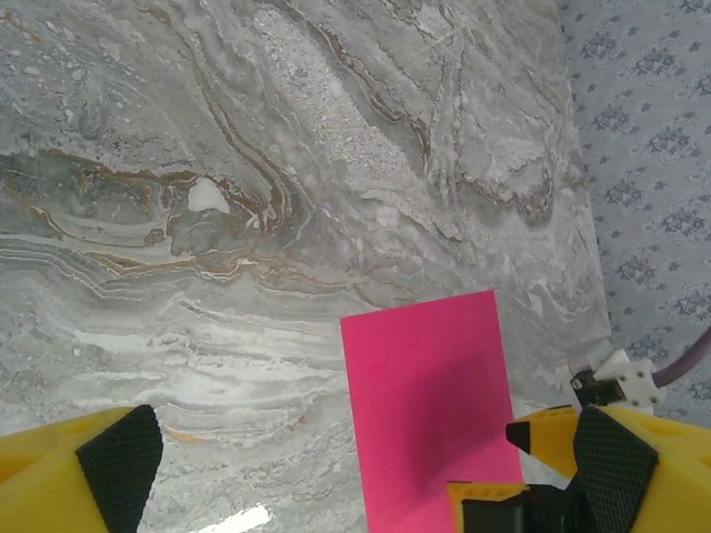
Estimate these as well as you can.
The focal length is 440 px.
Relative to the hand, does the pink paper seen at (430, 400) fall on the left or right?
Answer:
right
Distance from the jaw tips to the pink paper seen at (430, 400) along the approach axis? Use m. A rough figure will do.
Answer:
0.17 m
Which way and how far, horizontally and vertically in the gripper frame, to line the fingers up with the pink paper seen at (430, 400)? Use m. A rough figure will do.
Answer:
right 0.05 m, down 0.15 m
